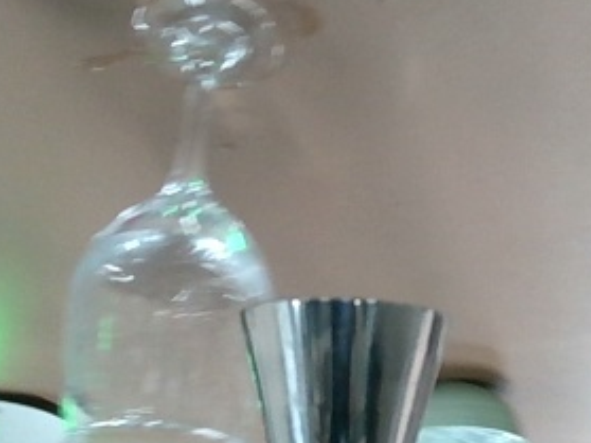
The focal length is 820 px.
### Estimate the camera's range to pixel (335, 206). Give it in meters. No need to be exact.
0.52

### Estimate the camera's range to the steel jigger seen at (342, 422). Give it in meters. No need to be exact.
0.14

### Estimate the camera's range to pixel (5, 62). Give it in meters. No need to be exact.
0.42

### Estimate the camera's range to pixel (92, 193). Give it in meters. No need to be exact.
0.53

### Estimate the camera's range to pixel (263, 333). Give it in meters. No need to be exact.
0.14

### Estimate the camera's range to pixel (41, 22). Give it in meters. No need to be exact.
0.40

